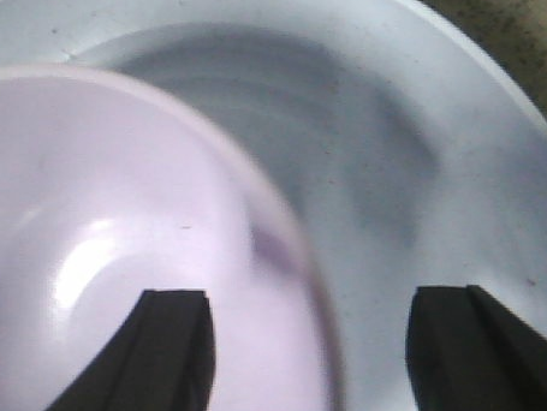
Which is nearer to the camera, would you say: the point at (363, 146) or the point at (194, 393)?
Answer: The point at (194, 393).
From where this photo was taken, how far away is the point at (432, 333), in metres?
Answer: 0.096 m.
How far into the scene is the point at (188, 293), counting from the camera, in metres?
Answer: 0.108 m.
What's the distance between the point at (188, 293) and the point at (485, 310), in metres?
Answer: 0.051 m.
